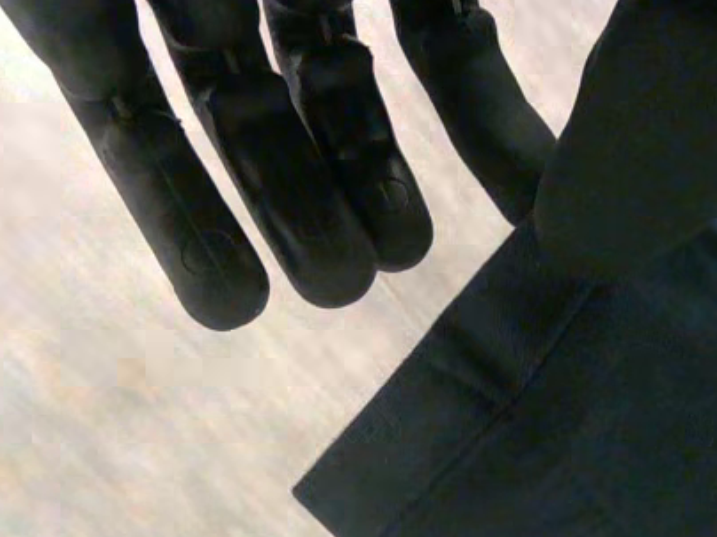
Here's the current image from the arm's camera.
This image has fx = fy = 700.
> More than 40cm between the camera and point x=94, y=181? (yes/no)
Yes
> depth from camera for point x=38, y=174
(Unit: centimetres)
~65.9cm
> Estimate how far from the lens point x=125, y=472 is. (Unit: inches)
~25.0in
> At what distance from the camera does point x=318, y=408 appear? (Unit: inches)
~26.2in
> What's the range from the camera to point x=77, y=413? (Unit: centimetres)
~63.6cm
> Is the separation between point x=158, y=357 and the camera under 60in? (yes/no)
Yes
